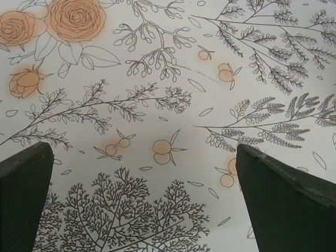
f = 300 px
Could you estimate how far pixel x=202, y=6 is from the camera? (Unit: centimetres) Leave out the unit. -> 21.4
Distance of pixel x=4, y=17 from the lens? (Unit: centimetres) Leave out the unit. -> 18.3
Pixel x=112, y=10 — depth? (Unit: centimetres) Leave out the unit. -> 20.0
